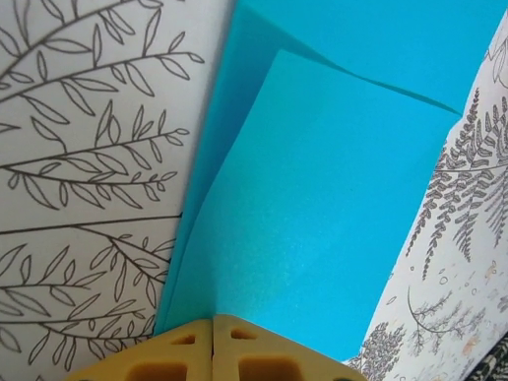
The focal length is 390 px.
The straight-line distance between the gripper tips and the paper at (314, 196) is 4.3 cm.
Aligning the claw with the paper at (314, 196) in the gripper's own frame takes 2.5 cm to the right and 2.9 cm up.
